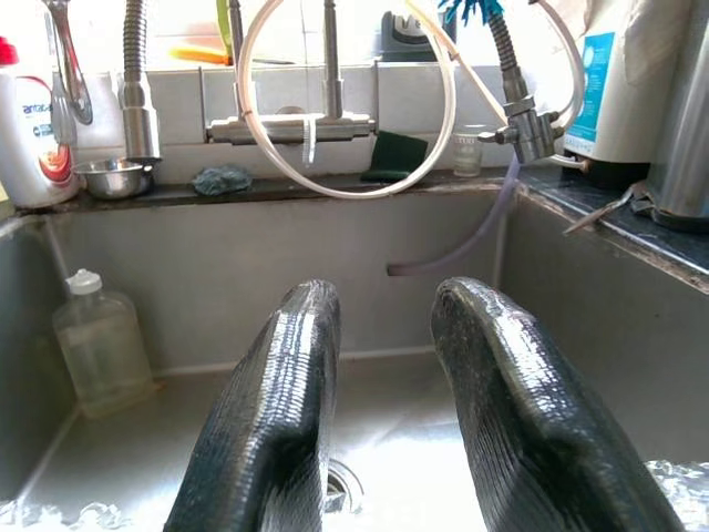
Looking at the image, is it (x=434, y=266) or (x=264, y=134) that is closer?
(x=264, y=134)

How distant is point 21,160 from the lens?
1.409ft

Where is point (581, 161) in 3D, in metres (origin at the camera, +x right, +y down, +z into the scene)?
(0.249, -0.119, 0.492)

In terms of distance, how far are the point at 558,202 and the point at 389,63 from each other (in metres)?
0.247

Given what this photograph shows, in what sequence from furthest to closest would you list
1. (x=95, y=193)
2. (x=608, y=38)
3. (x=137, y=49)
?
(x=95, y=193), (x=608, y=38), (x=137, y=49)

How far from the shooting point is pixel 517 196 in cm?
49.5

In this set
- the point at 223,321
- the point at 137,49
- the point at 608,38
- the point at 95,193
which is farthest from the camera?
the point at 223,321

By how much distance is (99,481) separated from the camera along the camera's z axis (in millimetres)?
419

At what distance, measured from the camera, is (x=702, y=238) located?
32.5cm

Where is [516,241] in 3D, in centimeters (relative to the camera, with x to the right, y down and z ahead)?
(17.9, -3.0, 50.1)

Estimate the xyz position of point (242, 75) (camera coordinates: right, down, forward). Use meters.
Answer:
(-0.121, -0.197, 0.450)

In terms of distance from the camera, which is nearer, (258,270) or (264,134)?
(264,134)

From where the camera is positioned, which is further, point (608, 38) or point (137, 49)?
point (608, 38)

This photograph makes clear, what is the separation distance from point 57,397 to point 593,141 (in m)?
0.626

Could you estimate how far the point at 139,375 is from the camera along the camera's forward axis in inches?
20.03

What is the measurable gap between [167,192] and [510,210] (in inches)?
15.46

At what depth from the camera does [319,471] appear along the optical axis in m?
0.064

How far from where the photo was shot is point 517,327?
0.230 ft

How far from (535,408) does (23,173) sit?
0.531m

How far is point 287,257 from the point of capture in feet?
1.709

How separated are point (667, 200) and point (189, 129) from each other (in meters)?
0.474

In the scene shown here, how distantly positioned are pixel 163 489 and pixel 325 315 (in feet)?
1.406

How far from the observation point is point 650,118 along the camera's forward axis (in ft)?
1.304
